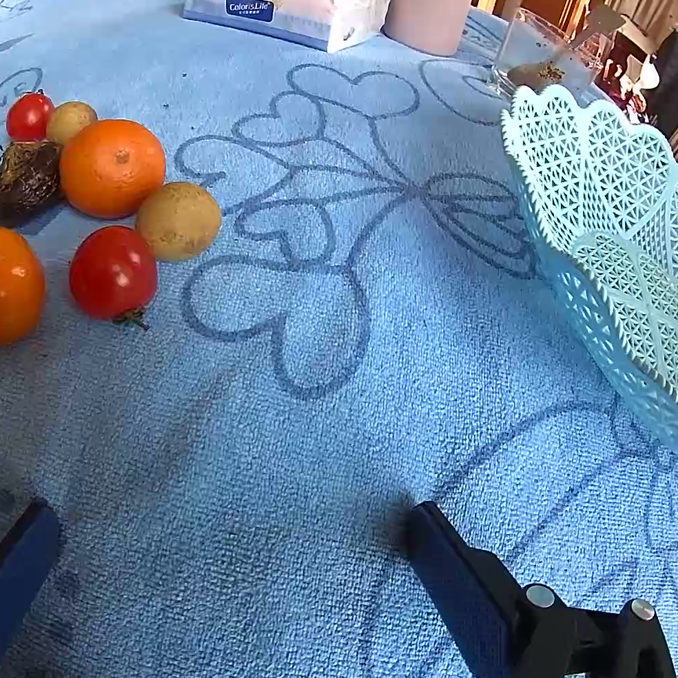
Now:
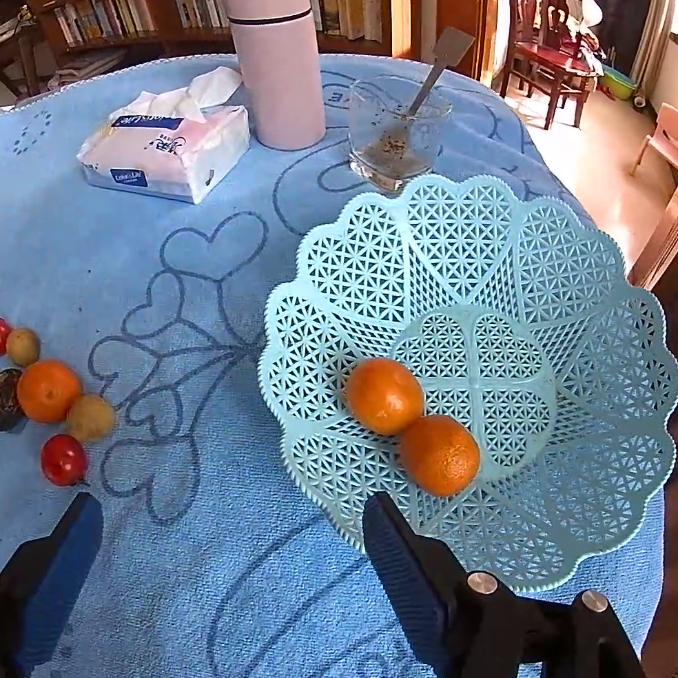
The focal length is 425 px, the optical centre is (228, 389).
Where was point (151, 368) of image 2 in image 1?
[279, 177]
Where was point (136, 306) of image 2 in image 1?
[254, 113]
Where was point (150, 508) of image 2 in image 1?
[279, 366]
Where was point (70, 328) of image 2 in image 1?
[150, 122]
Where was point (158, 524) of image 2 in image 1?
[292, 396]
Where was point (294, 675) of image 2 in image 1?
hidden
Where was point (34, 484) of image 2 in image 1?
[46, 312]
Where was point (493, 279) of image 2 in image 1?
[646, 222]
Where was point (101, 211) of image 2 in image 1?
[201, 35]
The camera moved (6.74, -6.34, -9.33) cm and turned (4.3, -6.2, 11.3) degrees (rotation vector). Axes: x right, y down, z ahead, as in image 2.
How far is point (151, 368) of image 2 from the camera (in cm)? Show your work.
Match in image 1: (279, 177)
Lens distortion: too large to triangulate
Depth: about 24.9 cm
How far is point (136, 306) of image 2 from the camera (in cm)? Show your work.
Match in image 1: (254, 113)
Lens distortion: too large to triangulate
Depth: about 27.0 cm
